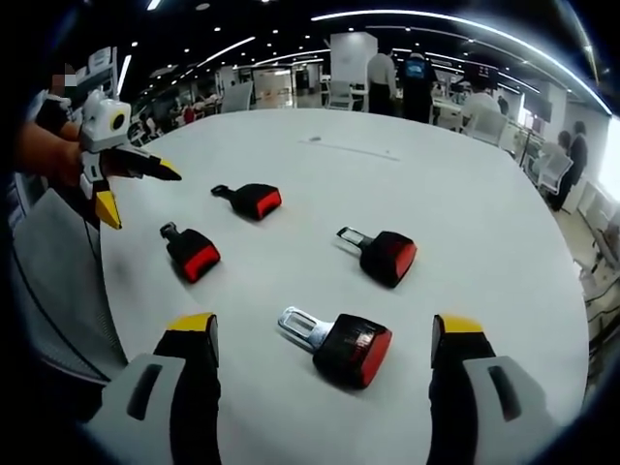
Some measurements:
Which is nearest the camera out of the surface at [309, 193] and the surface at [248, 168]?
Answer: surface at [309, 193]
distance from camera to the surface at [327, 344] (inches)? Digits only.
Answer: 5.0
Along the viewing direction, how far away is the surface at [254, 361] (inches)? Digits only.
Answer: 5.4
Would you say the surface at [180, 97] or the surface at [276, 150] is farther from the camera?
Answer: surface at [180, 97]
